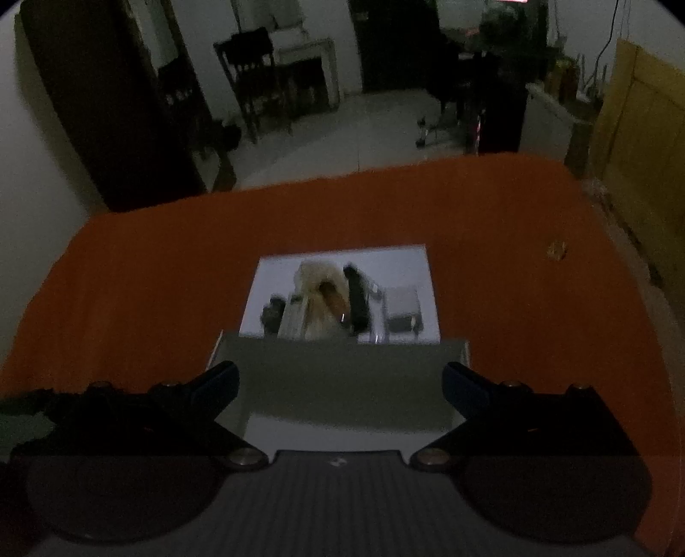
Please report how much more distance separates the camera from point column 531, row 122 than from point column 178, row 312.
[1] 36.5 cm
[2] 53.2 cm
[1]
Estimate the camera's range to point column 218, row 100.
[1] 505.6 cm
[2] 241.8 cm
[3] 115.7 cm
[2]
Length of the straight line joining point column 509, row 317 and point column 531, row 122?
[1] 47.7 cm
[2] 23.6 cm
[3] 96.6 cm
[3]
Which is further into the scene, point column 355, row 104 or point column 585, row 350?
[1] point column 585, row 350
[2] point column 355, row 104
[2]
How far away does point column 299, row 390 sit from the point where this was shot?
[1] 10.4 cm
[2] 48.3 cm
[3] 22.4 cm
[2]
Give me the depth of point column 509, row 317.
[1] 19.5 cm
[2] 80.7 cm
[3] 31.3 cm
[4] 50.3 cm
[4]
